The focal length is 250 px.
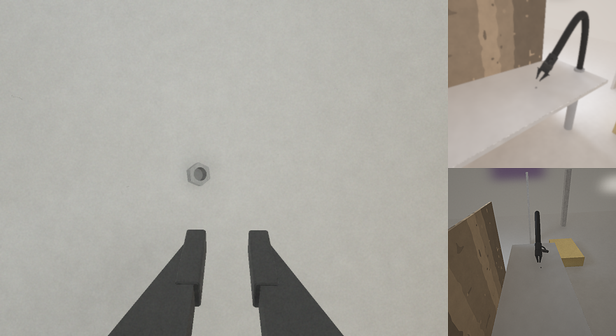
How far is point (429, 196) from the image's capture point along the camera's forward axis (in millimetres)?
282

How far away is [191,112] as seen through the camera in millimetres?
166

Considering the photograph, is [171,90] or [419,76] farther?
[419,76]

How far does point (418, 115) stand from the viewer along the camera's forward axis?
0.287 meters

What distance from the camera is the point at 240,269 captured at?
0.560 ft

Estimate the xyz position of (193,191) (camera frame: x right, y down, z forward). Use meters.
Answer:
(-0.019, 0.014, 0.161)

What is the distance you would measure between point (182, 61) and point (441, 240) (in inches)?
13.10

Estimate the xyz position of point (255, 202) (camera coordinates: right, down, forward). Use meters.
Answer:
(0.023, 0.024, 0.181)

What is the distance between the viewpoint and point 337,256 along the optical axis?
0.693 feet

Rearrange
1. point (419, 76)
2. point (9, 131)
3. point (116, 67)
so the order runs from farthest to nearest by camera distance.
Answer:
point (419, 76), point (116, 67), point (9, 131)

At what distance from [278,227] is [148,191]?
9.8 centimetres

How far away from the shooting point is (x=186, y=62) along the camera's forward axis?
0.550 feet

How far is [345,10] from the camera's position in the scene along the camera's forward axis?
0.246 metres

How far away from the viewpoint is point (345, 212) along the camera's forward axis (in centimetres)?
22.0

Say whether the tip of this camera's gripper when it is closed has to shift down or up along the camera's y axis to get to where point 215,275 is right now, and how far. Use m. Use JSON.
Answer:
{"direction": "down", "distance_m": 0.035}

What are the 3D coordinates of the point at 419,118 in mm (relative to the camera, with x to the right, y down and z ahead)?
(221, -56, 287)

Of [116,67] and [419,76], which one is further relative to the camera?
[419,76]

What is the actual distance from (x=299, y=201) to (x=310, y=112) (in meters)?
0.075

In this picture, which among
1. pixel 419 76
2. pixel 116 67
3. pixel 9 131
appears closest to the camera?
pixel 9 131

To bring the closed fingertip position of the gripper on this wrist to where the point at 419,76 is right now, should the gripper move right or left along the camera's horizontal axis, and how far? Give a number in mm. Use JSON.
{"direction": "right", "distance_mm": 226}

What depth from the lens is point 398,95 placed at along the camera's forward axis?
273mm

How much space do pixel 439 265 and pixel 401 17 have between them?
0.282 meters

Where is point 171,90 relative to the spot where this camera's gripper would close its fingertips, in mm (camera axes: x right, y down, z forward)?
(-35, -84, 42)

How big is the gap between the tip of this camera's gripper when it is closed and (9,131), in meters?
0.118

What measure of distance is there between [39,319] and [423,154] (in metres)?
0.362

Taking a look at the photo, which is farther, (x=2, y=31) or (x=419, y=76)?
(x=419, y=76)

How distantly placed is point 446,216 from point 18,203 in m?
0.398
